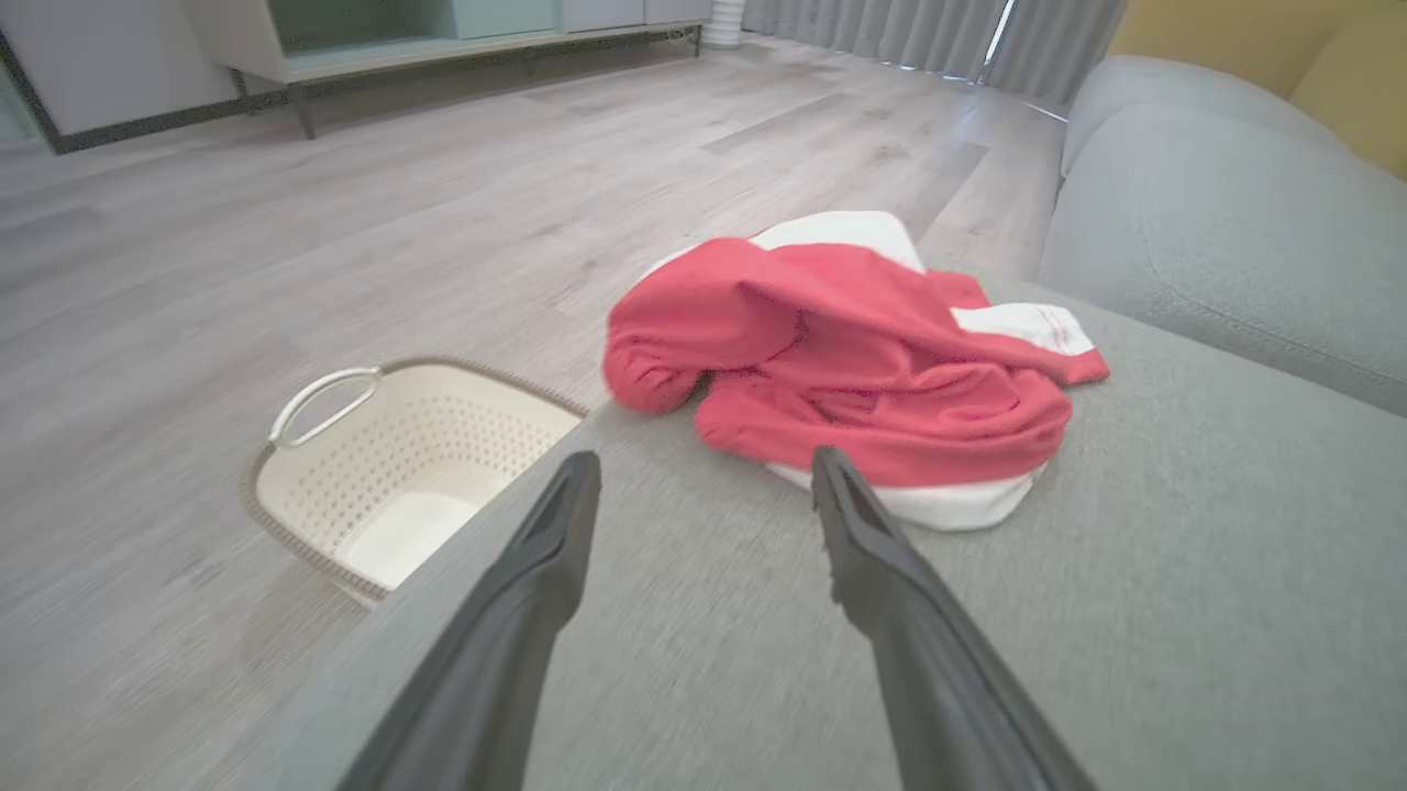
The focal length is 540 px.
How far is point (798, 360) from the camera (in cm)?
21.6
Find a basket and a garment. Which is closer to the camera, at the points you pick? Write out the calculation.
Basket: pixel (364, 490), depth ≈ 57.7 cm
Garment: pixel (838, 349), depth ≈ 20.7 cm
Depths: 20.7 < 57.7
Closer to the camera: garment
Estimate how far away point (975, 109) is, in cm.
245.2
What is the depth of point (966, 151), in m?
1.92
